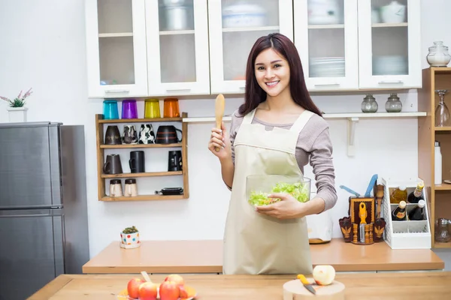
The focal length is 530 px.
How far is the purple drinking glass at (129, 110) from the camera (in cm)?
302.9
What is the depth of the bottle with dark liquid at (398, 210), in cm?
279.5
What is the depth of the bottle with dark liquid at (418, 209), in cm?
280.1
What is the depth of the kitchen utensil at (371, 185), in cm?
290.0
